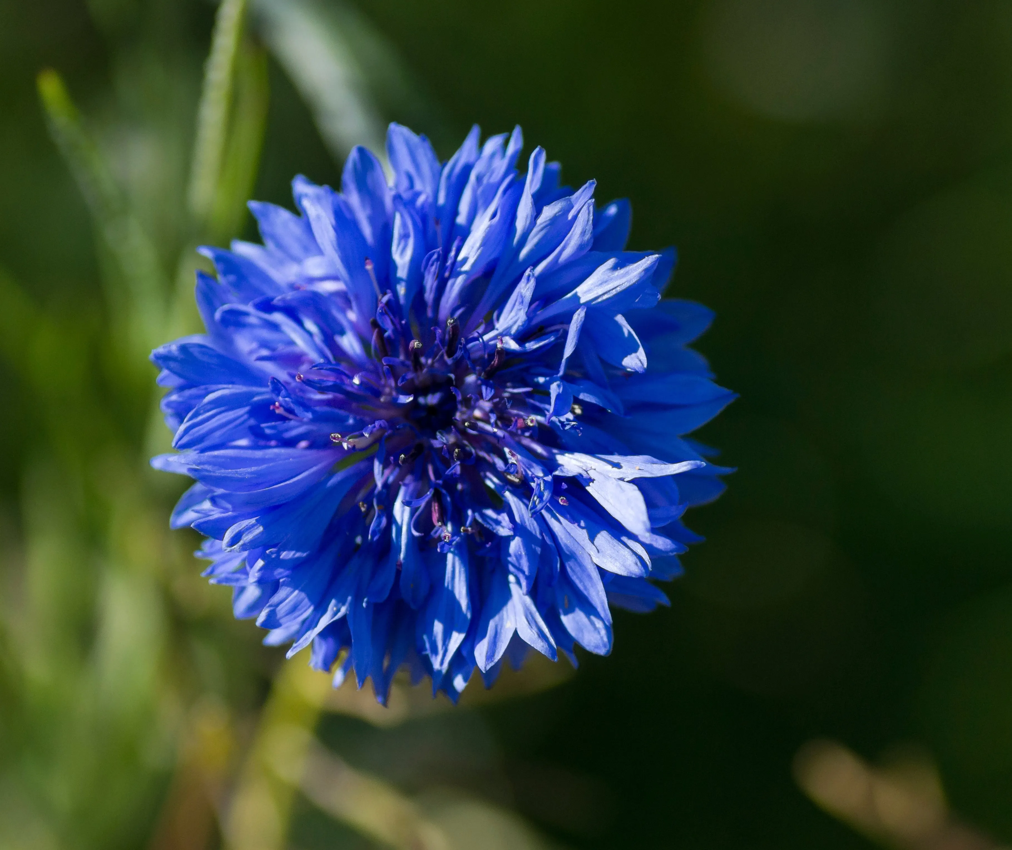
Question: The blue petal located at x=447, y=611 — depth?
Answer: Around 9.0 centimetres.

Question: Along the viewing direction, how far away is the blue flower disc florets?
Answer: Around 9.4 centimetres.

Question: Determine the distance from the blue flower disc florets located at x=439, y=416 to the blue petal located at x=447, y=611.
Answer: Around 1.4 centimetres.

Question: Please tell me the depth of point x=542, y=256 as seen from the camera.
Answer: Around 8.9 centimetres.

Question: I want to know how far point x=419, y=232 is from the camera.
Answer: Around 9.0 centimetres.

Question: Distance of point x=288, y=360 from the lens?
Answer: Around 9.3 centimetres.

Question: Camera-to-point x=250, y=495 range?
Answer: Around 8.7 centimetres.

